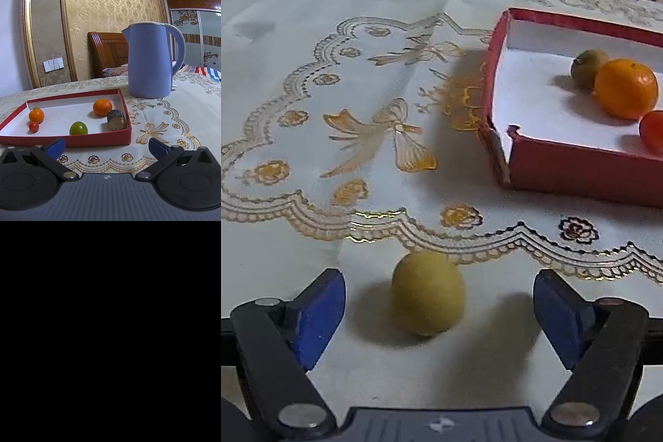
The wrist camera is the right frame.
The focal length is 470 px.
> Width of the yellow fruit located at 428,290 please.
2.6 centimetres
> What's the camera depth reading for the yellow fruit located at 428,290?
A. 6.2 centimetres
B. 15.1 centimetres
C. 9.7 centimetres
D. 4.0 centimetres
B. 15.1 centimetres
